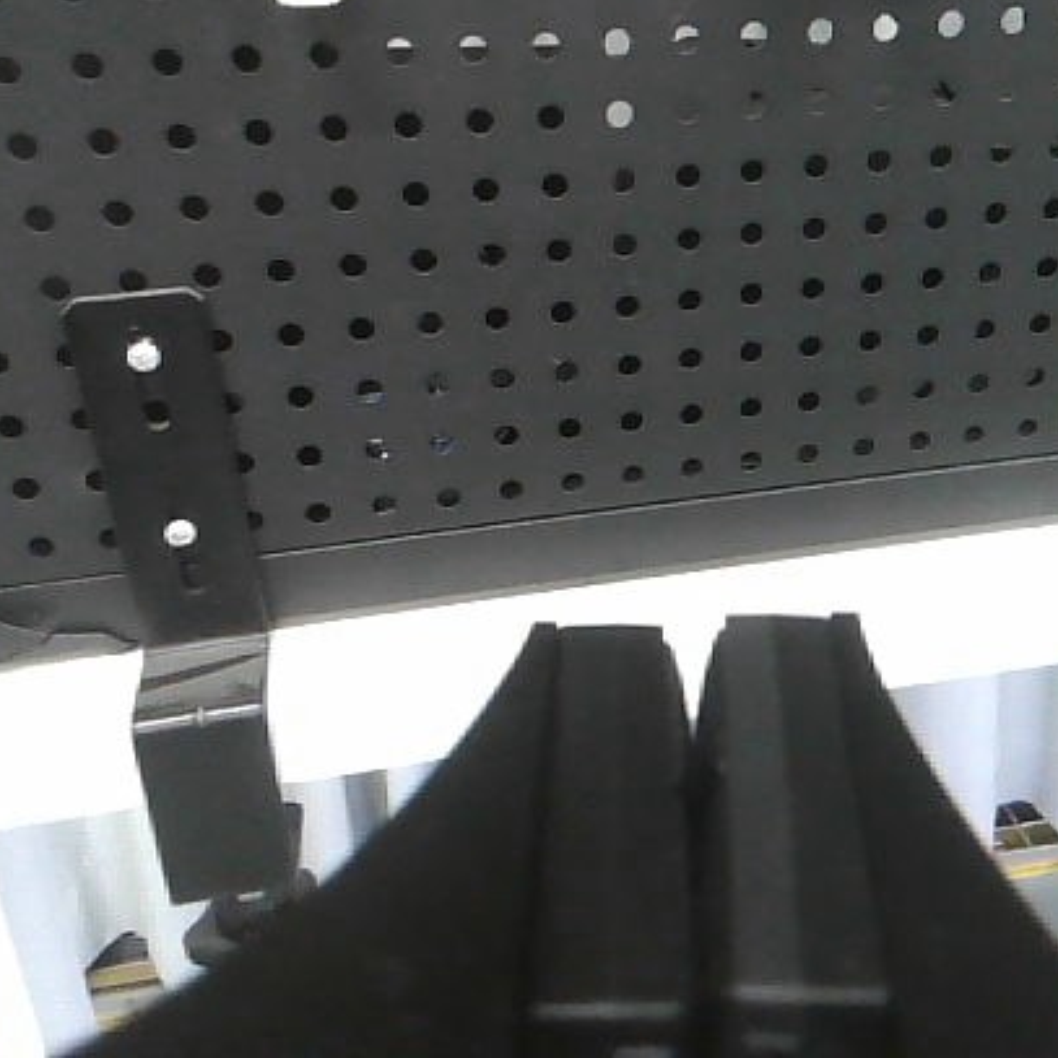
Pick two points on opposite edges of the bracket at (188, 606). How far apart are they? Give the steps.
Actual size ≈ 14.7 cm
Edges: (137, 295), (236, 893)
Size in pixels = √((236 - 137)² + (893 - 295)²) = 606 px
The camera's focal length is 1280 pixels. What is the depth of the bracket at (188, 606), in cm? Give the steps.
Depth = focal length · actual size / size in pixels = 1280 · 14.7 / 606 = 31.0 cm
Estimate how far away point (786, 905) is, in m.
0.07
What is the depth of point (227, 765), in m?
0.30
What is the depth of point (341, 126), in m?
0.28
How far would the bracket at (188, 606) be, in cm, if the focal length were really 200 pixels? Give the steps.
Depth = focal length · actual size / size in pixels = 200 · 14.7 / 606 = 4.9 cm
